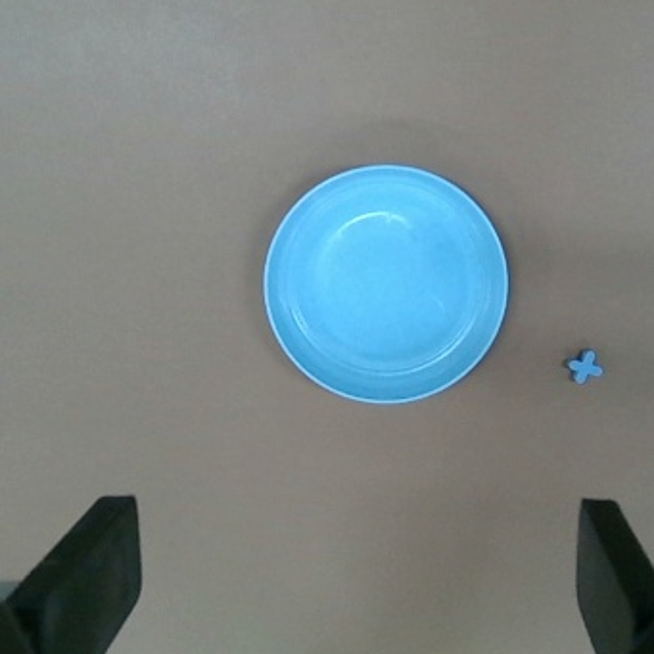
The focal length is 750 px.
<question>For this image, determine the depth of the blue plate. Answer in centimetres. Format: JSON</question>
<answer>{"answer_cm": 63.1}</answer>
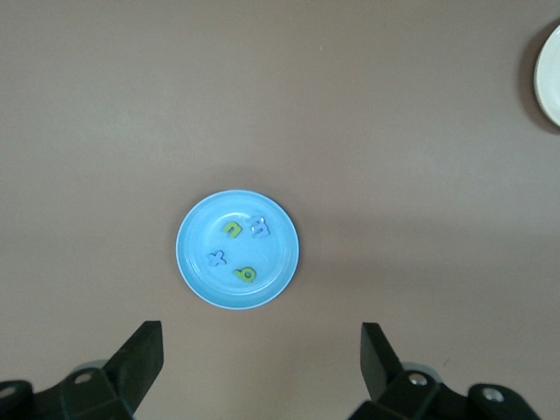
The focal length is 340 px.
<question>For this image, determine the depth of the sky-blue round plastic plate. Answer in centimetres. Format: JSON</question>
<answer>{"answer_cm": 57.4}</answer>
